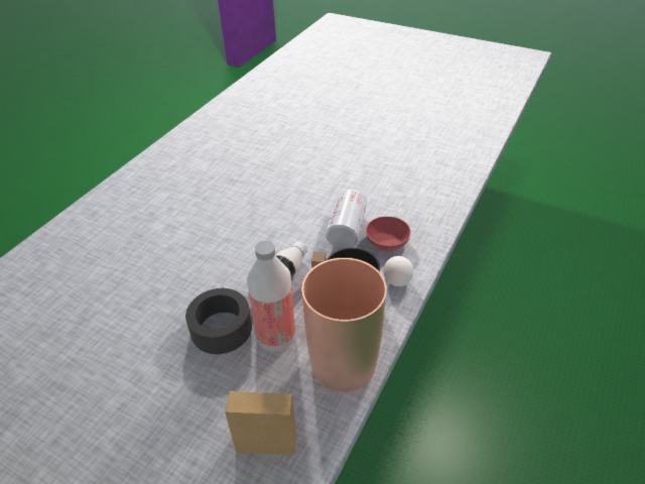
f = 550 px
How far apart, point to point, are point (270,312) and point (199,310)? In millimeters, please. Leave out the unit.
164
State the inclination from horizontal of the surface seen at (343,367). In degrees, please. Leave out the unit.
88
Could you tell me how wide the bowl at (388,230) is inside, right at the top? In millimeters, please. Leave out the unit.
87
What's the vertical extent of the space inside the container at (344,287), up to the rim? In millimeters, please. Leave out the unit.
185
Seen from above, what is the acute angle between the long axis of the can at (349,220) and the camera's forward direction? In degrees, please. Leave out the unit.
14
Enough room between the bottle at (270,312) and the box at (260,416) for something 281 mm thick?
No
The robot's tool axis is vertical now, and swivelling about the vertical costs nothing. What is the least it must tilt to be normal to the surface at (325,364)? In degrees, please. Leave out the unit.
87
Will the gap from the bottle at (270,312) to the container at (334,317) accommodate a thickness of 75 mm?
No
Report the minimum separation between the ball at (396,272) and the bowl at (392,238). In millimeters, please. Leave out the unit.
38
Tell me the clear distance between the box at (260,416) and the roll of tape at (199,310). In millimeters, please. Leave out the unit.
149
